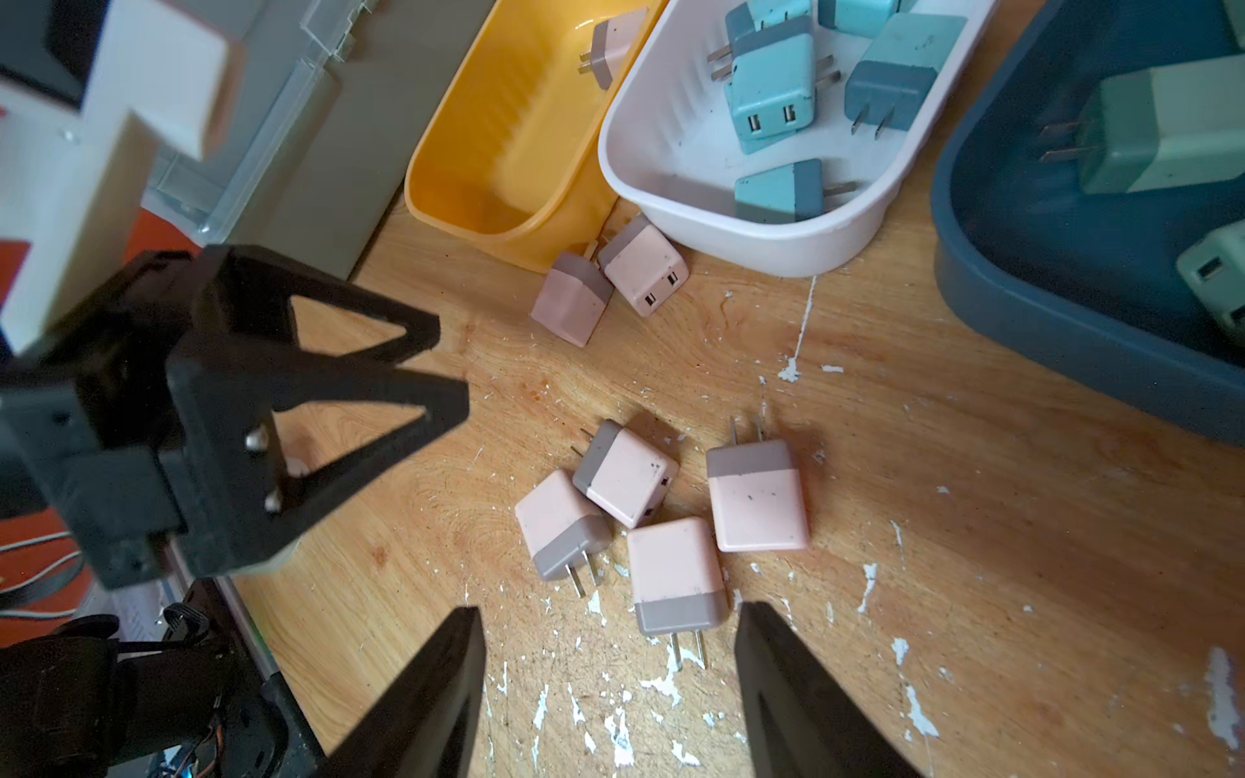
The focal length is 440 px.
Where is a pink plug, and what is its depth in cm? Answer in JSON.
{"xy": [676, 574], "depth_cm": 20.8}
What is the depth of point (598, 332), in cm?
30.1
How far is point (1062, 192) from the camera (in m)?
0.203
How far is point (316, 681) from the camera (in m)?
0.321
